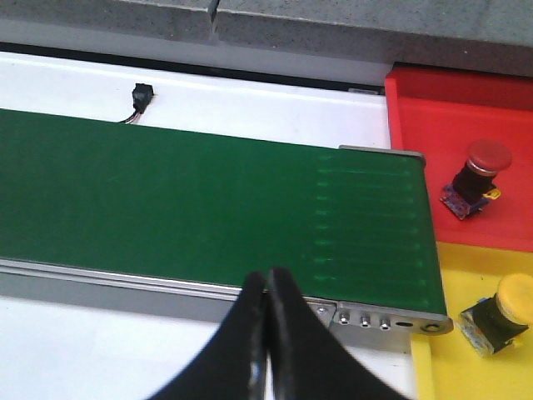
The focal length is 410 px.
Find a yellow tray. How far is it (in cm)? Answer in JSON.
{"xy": [450, 370], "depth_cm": 32.5}
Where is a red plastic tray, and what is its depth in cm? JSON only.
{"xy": [441, 110], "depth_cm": 52.2}
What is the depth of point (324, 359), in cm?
7.2
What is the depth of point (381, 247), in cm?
31.4
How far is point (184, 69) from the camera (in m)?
0.549
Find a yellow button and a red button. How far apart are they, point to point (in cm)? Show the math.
Yellow button: at (515, 287), depth: about 29.2 cm
Red button: at (487, 154), depth: about 36.7 cm
Gap in the image plane: about 10.3 cm
Depth gap = 36.7 - 29.2 = 7.5 cm
Distance = sqrt(gap in the image plane^2 + depth gap^2) = sqrt(10.3^2 + 7.5^2) = 12.7 cm
